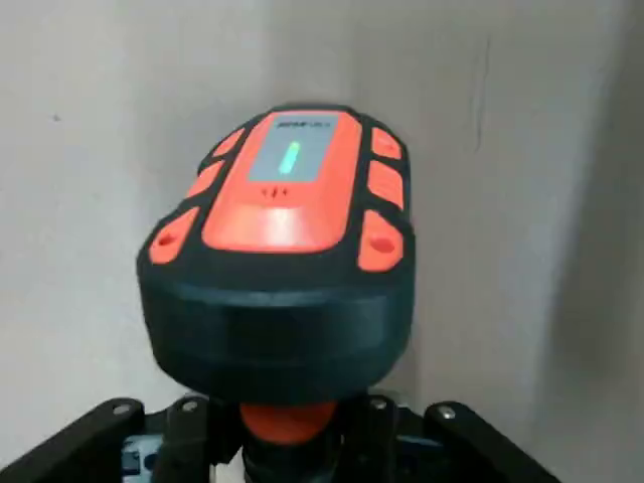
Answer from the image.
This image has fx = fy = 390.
In three-dimensional space, how far apart are the surface at (120, 217) and the surface at (261, 315)?
=> Approx. 13.4 centimetres
Report the point-to-point distance between the surface at (374, 440) and the surface at (292, 286).
=> Approx. 5.2 centimetres
hey which is further back, the surface at (261, 315) or the surface at (374, 440)
=> The surface at (374, 440)
Work out whether the surface at (101, 99) or the surface at (118, 360) is the more distant one.
=> The surface at (118, 360)
Checking: how far is the surface at (120, 217) from my camera right now?
=> Approx. 17.4 centimetres
i need the depth for the surface at (353, 256)
=> Approx. 7.7 centimetres
How much distance separates the camera from the surface at (292, 286)?
=> Approx. 7.0 centimetres
